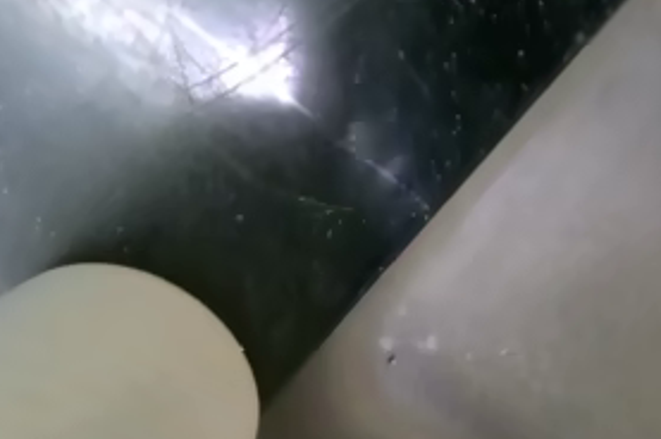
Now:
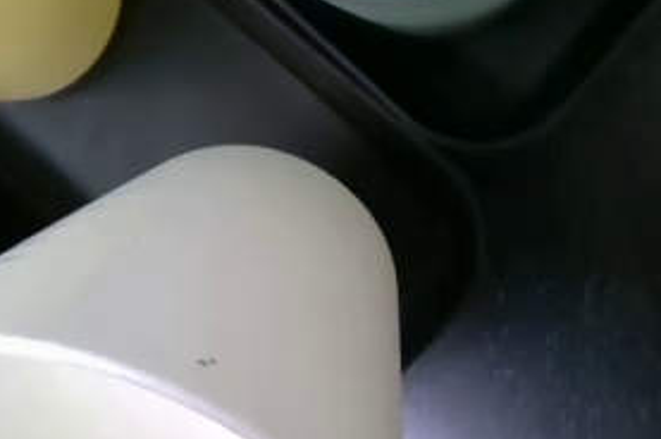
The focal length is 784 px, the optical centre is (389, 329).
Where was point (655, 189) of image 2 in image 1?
out of view
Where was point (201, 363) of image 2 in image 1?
moved
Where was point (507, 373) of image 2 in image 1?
out of view
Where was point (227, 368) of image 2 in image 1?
moved
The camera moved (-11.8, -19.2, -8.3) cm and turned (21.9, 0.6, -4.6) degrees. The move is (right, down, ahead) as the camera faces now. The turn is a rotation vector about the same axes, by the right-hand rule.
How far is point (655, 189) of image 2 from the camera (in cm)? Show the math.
Match in image 1: out of view, so can't triangulate
Depth: about 17.8 cm
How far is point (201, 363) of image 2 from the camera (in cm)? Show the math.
Match in image 1: it moved, so can't triangulate
Depth: about 7.7 cm
